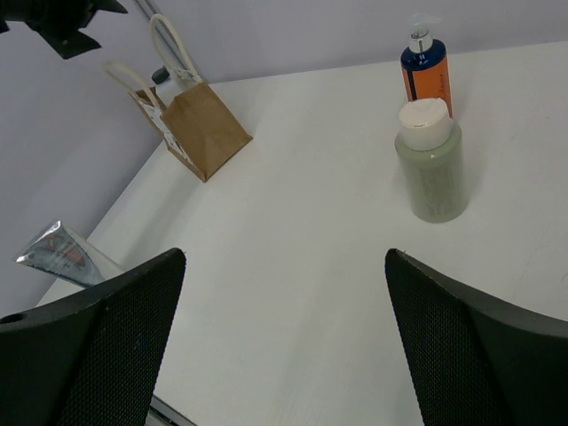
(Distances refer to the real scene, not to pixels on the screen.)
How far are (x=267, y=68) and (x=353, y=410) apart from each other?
0.782 meters

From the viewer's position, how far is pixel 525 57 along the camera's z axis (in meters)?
0.545

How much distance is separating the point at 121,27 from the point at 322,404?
882 millimetres

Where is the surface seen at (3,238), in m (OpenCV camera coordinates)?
(-0.556, 0.044, 0.669)

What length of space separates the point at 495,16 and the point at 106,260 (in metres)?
0.746

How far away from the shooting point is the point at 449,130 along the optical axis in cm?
34.5

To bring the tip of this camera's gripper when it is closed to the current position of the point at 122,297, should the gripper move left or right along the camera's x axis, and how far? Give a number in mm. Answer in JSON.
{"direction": "left", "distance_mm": 46}

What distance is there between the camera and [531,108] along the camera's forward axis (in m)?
0.483

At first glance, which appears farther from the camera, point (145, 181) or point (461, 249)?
point (145, 181)

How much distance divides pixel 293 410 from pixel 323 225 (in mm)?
244

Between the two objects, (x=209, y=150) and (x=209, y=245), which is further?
(x=209, y=150)

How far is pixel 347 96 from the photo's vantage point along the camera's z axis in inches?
26.66

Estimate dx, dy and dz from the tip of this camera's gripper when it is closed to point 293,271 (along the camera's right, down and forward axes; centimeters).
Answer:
(0.8, 6.1, 33.8)

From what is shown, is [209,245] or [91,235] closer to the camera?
[209,245]

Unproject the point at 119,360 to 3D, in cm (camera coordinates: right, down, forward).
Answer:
(-4.7, 4.0, 9.6)

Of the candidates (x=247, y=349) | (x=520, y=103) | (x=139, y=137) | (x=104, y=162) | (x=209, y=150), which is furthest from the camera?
(x=139, y=137)

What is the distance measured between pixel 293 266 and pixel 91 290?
40.2 centimetres

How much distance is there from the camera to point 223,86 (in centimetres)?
94.1

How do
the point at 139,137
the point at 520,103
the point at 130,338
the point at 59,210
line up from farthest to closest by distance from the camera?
the point at 139,137
the point at 59,210
the point at 520,103
the point at 130,338

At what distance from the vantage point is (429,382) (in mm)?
103

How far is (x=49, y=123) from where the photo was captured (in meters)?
0.707

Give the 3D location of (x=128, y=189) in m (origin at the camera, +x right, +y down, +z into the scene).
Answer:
(-0.383, -0.063, 0.828)

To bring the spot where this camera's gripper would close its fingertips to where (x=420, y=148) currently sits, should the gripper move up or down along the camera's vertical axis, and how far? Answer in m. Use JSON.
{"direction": "up", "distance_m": 0.086}

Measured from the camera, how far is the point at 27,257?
1.505ft

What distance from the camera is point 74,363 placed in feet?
0.251

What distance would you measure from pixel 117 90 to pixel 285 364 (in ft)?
2.429

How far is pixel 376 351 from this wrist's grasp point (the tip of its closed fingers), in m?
0.282
